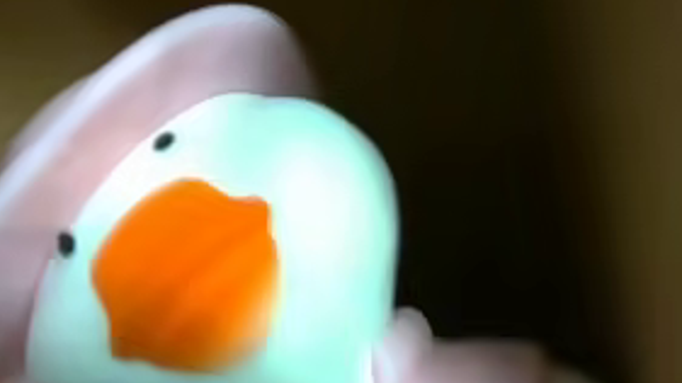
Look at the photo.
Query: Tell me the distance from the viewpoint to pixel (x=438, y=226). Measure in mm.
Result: around 161 mm
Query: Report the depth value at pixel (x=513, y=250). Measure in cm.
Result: around 16.0 cm
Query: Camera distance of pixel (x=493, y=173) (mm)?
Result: around 157 mm
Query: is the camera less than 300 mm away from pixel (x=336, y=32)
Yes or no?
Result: yes
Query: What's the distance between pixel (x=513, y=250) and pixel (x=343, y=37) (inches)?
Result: around 2.2 in
